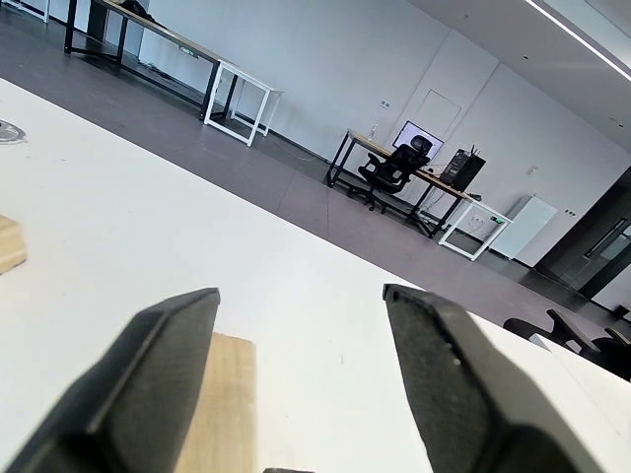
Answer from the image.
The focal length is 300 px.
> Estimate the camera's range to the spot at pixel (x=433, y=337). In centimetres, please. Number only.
6.9
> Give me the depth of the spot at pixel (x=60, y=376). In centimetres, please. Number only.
15.9
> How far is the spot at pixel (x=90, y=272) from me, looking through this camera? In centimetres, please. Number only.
21.9
